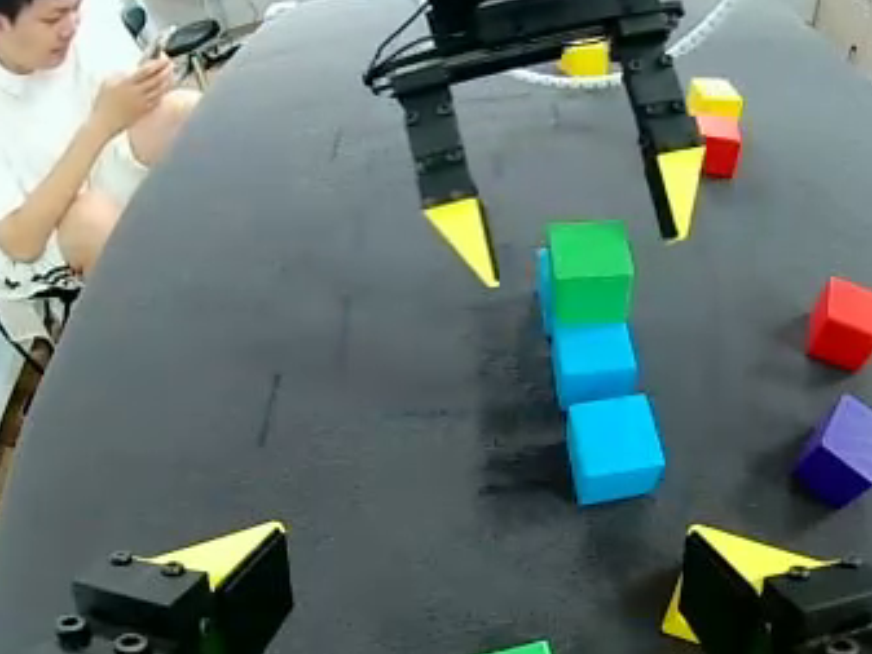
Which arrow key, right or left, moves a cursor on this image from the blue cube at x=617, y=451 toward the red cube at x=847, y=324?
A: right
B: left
A
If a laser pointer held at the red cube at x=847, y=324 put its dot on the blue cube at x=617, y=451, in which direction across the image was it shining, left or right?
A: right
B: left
B
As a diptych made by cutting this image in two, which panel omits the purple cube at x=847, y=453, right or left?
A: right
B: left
B
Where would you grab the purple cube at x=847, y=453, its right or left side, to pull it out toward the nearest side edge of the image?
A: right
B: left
A
